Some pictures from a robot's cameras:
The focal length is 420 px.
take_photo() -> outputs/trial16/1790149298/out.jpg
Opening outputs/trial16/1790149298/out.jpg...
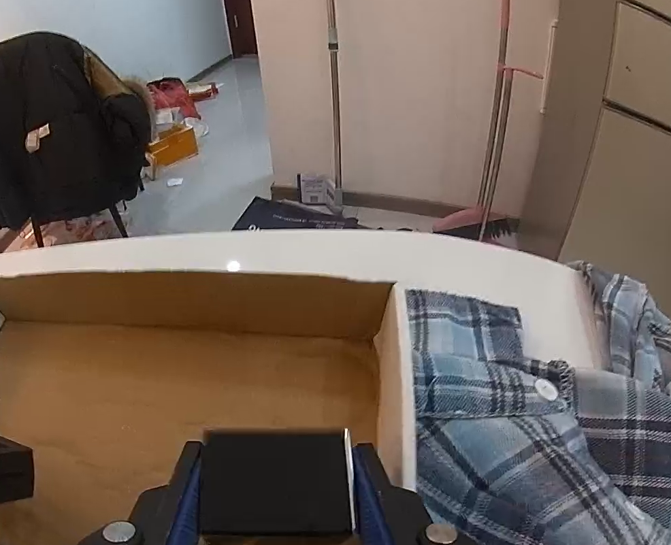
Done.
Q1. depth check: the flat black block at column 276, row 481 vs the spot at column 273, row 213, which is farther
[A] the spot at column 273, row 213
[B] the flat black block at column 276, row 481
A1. [A]

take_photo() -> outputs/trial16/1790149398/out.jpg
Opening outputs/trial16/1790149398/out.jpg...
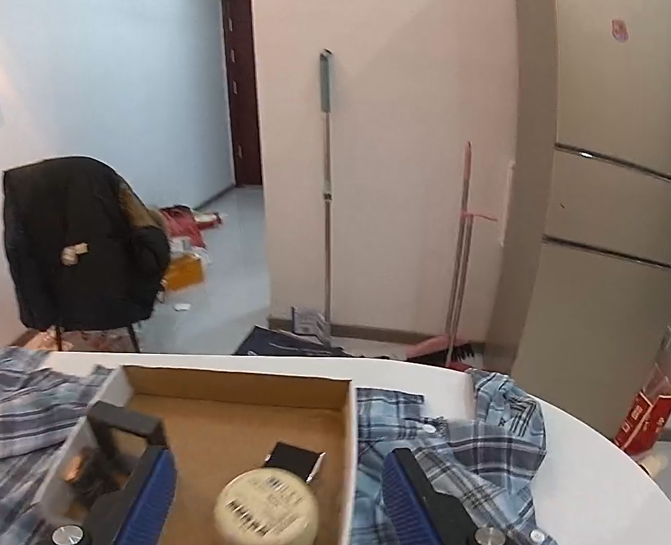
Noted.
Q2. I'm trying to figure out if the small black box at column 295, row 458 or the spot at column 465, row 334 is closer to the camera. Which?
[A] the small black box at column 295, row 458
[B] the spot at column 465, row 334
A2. [A]

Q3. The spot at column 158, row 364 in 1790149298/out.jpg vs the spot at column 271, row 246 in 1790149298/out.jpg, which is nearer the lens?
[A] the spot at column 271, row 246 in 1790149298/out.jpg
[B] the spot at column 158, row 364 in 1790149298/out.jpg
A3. [B]

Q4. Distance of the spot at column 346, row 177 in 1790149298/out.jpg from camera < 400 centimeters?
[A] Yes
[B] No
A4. [A]

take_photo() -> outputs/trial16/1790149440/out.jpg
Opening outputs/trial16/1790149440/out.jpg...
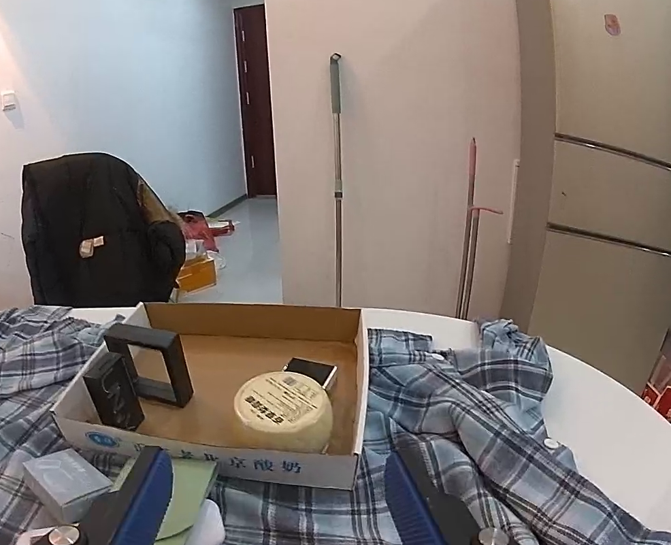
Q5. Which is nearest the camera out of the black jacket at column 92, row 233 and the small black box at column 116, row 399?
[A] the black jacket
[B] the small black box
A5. [B]

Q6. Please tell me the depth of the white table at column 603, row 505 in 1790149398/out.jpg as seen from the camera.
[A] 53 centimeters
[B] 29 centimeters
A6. [B]

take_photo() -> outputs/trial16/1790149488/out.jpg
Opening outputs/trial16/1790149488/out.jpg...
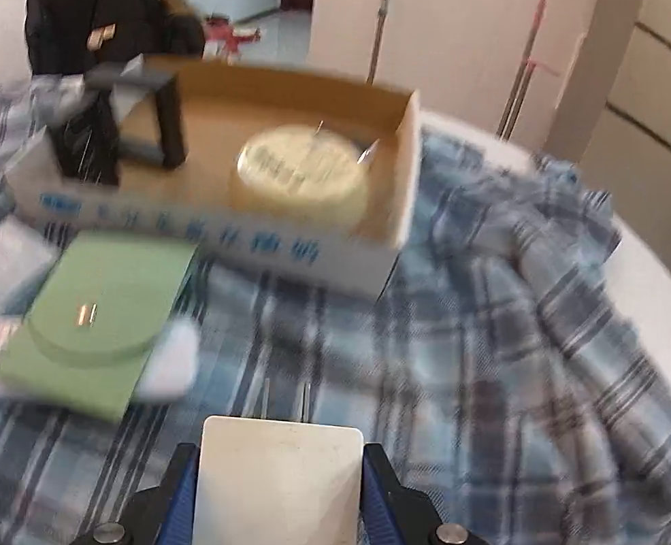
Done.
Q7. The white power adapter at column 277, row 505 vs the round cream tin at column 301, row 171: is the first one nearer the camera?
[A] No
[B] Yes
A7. [B]

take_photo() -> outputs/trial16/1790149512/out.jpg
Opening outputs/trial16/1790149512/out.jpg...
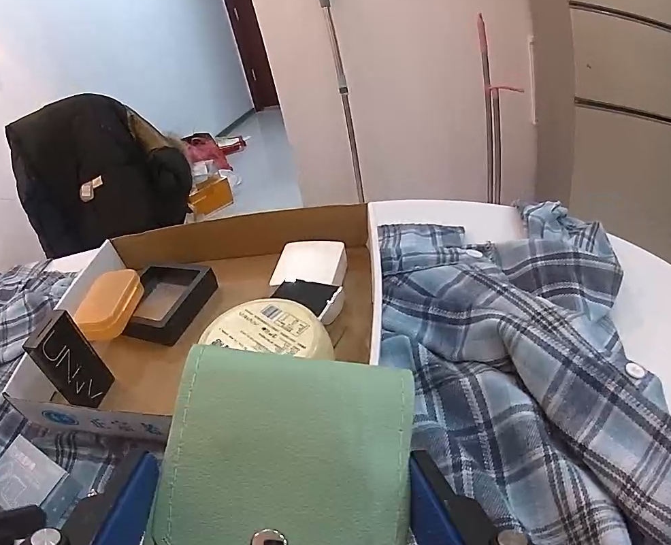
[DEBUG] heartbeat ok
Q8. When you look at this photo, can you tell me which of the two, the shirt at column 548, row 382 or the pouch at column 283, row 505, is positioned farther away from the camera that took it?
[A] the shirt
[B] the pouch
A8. [A]

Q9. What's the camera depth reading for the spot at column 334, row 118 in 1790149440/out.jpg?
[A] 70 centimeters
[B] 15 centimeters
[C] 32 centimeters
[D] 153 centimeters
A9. [D]

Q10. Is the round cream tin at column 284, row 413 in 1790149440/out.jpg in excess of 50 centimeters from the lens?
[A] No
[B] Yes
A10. [A]

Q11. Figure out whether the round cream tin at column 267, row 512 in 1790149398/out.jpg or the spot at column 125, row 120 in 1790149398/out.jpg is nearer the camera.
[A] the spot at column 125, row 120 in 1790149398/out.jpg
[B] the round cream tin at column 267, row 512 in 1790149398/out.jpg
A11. [B]

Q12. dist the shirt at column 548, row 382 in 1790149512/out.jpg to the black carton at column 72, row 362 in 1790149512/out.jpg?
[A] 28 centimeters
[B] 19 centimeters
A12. [A]

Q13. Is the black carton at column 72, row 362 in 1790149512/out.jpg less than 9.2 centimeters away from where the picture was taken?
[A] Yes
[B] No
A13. [B]

